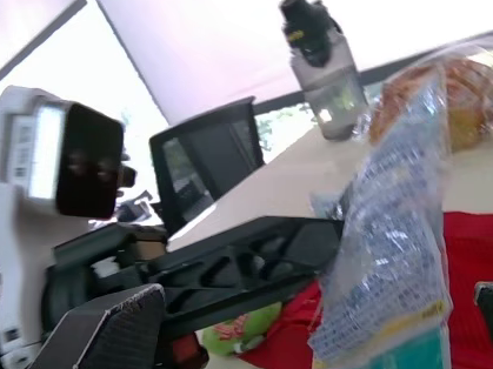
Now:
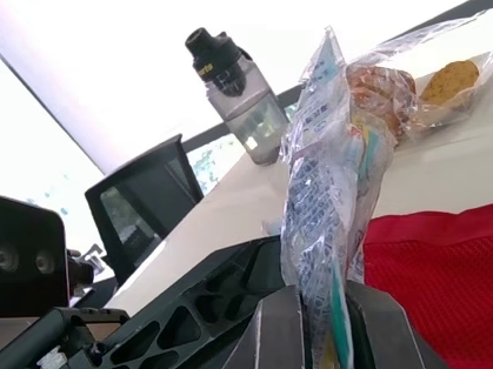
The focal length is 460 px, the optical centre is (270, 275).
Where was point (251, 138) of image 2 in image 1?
[325, 110]
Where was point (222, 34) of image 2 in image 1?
[318, 2]
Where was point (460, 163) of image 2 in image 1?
out of view
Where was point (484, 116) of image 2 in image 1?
out of view
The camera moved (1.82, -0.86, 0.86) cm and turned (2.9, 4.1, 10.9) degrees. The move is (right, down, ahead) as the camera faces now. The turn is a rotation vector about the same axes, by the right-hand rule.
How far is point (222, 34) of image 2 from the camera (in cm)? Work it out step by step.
In image 1: (318, 2)
Lens distortion: small
Without the rotation = (318, 2) rotated by (-2.9, -4.1, -10.9) degrees = (236, 32)
Parallax in x = 236 − 222 = 14 px
Pixels from centre = 236 − 270 = -34 px
Depth = (focal length × move right − pixels from centre × move ahead) ÷ parallax = (460 × 1.82 − (-34) × 0.86) ÷ 14 = (837.2 − (-29.24)) ÷ 14 = 866.44 ÷ 14 = 61.9 cm
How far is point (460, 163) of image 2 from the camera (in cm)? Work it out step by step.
In image 1: out of view, so can't triangulate
Estimated depth ≈ 39.5 cm
